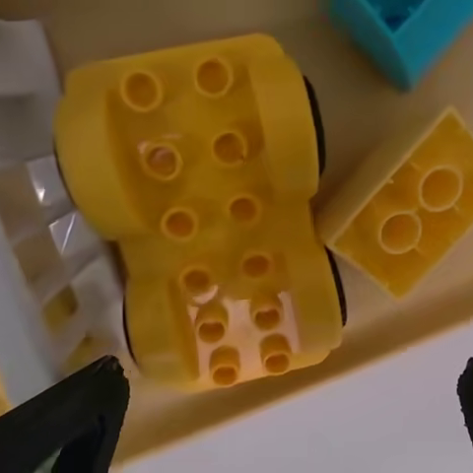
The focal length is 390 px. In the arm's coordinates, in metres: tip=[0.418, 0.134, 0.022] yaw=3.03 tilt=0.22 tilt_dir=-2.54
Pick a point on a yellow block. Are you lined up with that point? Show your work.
Yellow block: pixel (417, 203)
Going straight down, the gripper lands at: (282, 345)
Gap right in the image ≈ 0.038 m
Gap up in the image ≈ 0.038 m
Image right, in the arm's axes = (cos(yaw), sin(yaw)) = (cos(3.03), sin(3.03)) = (-0.994, 0.111)
Image up, in the arm's axes = (-sin(yaw), cos(yaw)) = (-0.111, -0.994)
Move = gap right · image right + gap up · image up = 0.038 · (-0.994, 0.111) + 0.038 · (-0.111, -0.994) = (-0.042, -0.034) m
New position = tip + move = (0.418, 0.134) + (-0.042, -0.034) = (0.376, 0.100) m
Distance to move = √((-0.042)² + (-0.034)²) = 0.054 m
Lined up (within 0.02 m)? 0.054 ≥ 0.02, so no
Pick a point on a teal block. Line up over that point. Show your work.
Teal block: pixel (405, 33)
Going straight down, the gripper lands at: (282, 345)
Gap right in the image ≈ 0.031 m
Gap up in the image ≈ 0.081 m
Image right, in the arm's axes = (cos(yaw), sin(yaw)) = (cos(3.03), sin(3.03)) = (-0.994, 0.111)
Image up, in the arm's axes = (-sin(yaw), cos(yaw)) = (-0.111, -0.994)
Move = gap right · image right + gap up · image up = 0.031 · (-0.994, 0.111) + 0.081 · (-0.111, -0.994) = (-0.040, -0.077) m
New position = tip + move = (0.418, 0.134) + (-0.040, -0.077) = (0.378, 0.057) m
Distance to move = √((-0.040)² + (-0.077)²) = 0.087 m
Lined up already (within 0.02 m)? 0.087 ≥ 0.02, so no
